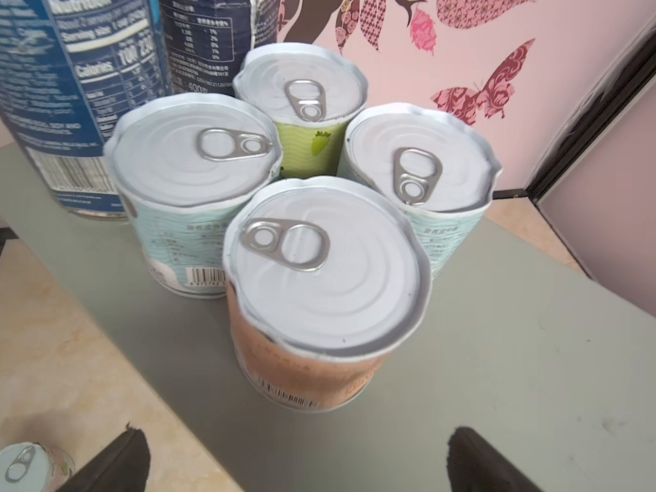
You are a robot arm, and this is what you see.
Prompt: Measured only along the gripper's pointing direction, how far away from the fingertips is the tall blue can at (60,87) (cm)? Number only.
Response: 8.4

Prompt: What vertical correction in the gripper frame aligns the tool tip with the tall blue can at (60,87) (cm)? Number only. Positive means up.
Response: 8.8

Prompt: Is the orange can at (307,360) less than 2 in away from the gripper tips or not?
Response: yes

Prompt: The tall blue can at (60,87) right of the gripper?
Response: no

